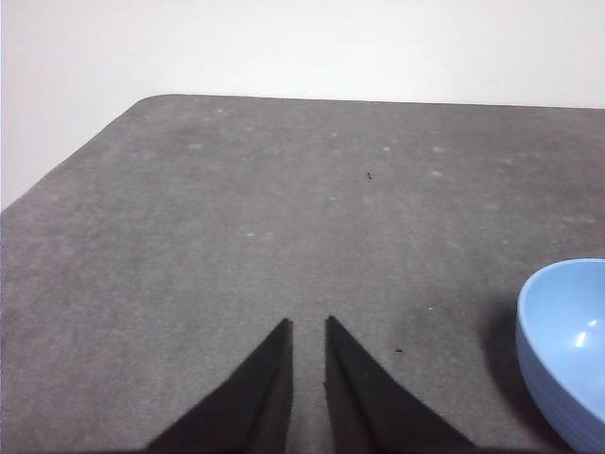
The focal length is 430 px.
the blue bowl at 567,350 up/down offset (gripper frame): Down by 0.092 m
fingertips to the blue bowl at 567,350 along approach axis: 0.116 m
the blue bowl at 567,350 L-R distance from jaws: Right by 0.156 m
